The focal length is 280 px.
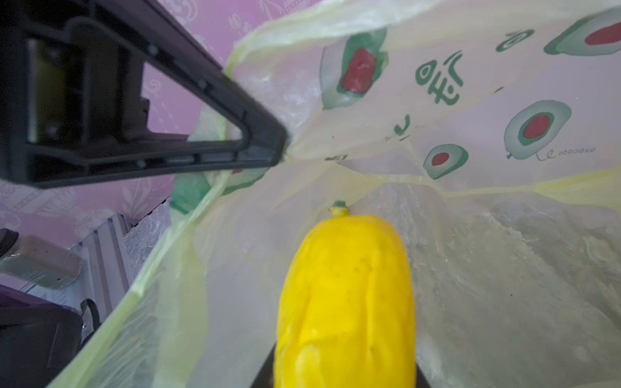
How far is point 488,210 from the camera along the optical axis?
28.7cm

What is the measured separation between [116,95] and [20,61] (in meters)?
0.025

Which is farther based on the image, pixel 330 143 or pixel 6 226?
pixel 6 226

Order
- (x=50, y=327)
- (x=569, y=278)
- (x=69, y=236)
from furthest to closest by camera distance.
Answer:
1. (x=69, y=236)
2. (x=50, y=327)
3. (x=569, y=278)

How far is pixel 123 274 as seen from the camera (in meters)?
0.461

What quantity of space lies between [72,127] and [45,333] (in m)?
0.254

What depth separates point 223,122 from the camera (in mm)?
105

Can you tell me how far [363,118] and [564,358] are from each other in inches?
10.00

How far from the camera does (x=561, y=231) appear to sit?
0.251 metres

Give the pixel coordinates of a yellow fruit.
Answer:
(346, 311)

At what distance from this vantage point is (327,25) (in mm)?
84

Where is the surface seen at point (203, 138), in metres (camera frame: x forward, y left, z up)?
(0.111, 0.040, 0.020)

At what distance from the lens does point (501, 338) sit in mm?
229

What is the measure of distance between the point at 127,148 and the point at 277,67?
0.200 feet

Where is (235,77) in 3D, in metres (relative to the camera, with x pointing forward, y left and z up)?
(0.098, 0.025, 0.037)

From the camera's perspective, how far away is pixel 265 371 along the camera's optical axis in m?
0.076

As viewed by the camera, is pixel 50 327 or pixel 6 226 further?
pixel 6 226

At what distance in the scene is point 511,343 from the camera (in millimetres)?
224
